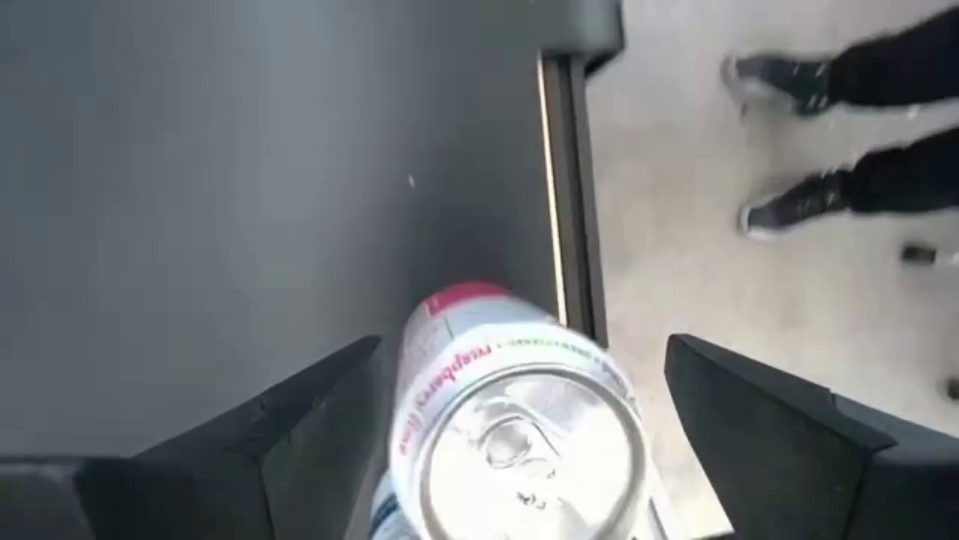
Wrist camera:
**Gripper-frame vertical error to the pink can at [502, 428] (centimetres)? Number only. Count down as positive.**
1.8

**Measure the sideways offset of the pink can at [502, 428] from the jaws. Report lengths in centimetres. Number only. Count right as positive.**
-0.6

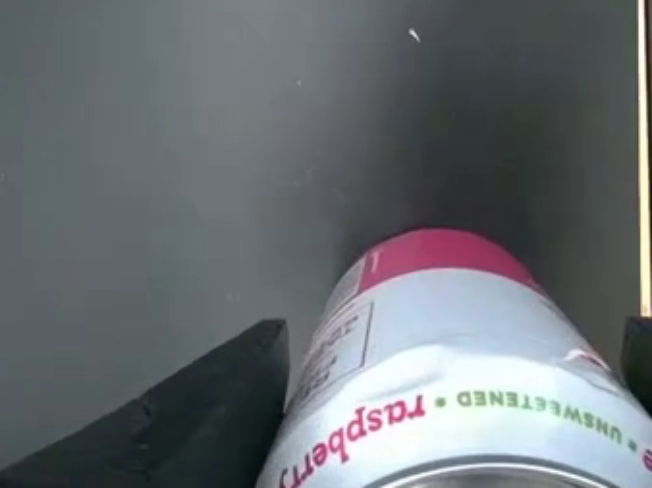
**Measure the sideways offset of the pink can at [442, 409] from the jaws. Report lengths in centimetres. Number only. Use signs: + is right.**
-0.5

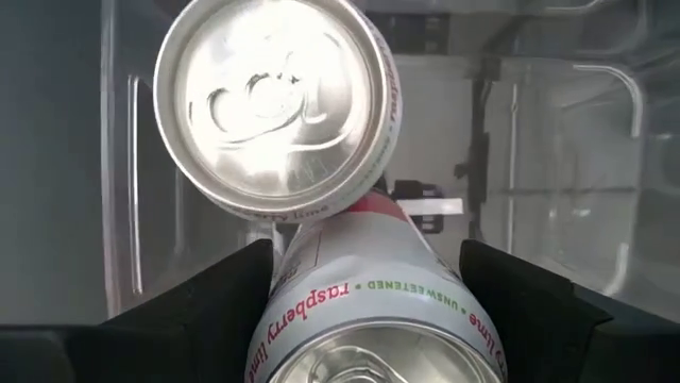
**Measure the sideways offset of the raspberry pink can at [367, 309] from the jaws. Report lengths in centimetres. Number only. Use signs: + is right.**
-0.5

